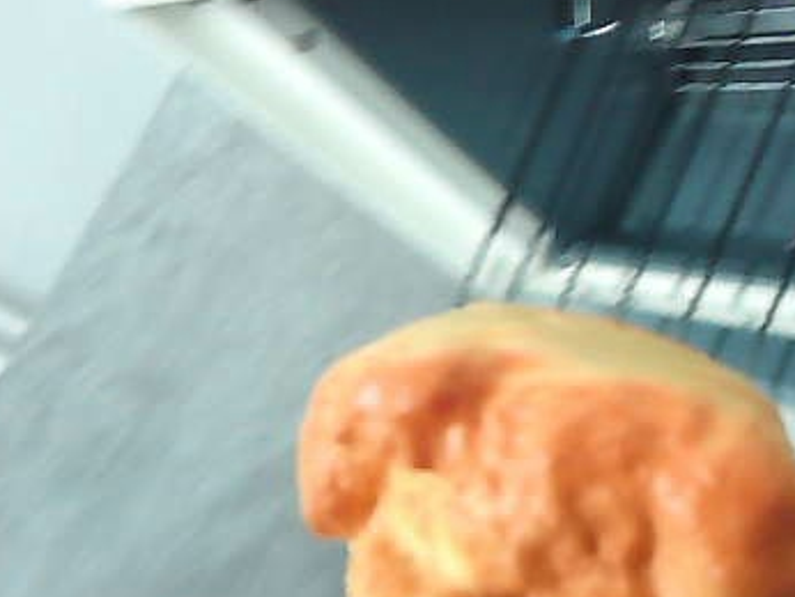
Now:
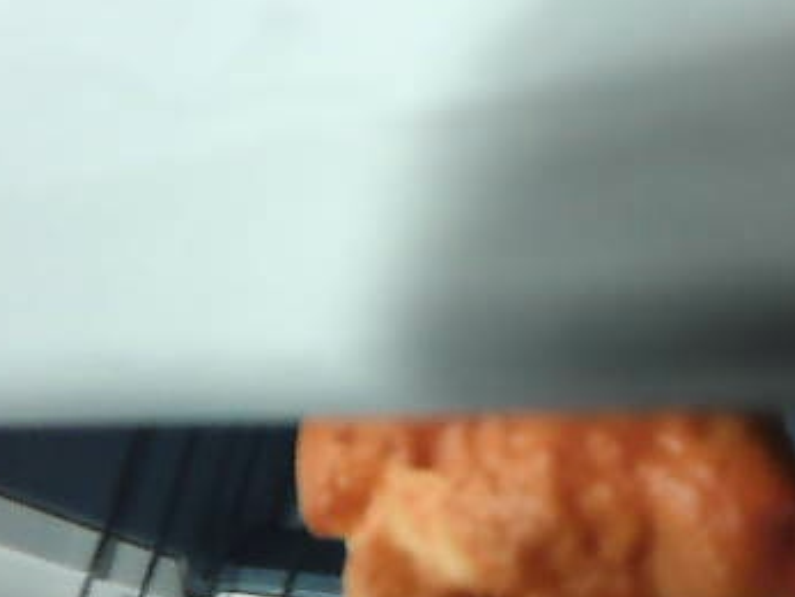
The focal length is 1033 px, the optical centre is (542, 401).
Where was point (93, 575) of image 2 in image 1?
[494, 226]
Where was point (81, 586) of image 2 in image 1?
[483, 234]
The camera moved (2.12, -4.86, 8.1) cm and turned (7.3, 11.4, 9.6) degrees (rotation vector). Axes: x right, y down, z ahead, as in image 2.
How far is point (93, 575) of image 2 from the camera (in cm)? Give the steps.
In image 1: (494, 226)
Lens distortion: small
Without the rotation = (494, 226) rotated by (-7.3, -11.4, -9.6) degrees = (268, 384)
Parallax in y = 384 - 575 = -191 px
Pixels from centre = 384 - 401 = -17 px
Depth = (focal length * move down - pixels from centre * move ahead) / parallax = (1033 * (-4.86) - (-17) * 8.1) / (-191) = (-5020.38 - (-137.7)) / (-191) = -4882.68 / (-191) = 25.6 cm
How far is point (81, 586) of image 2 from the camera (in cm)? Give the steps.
In image 1: (483, 234)
Lens distortion: small
Without the rotation = (483, 234) rotated by (-7.3, -11.4, -9.6) degrees = (257, 393)
Parallax in y = 393 - 586 = -193 px
Pixels from centre = 393 - 401 = -8 px
Depth = (focal length * move down - pixels from centre * move ahead) / parallax = (1033 * (-4.86) - (-8) * 8.1) / (-193) = (-5020.38 - (-64.8)) / (-193) = -4955.58 / (-193) = 25.7 cm
